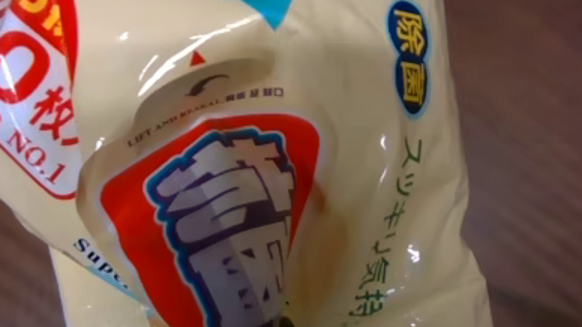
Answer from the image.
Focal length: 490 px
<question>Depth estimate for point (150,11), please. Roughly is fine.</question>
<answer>Around 0.08 meters.</answer>
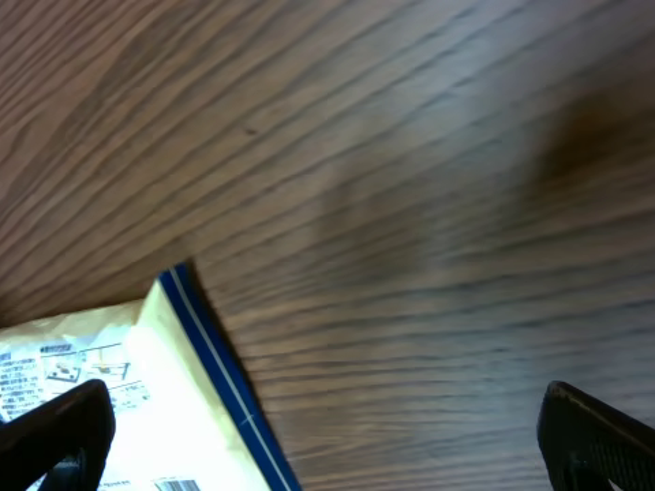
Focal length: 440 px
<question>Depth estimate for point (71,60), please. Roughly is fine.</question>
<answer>Around 0.19 meters.</answer>
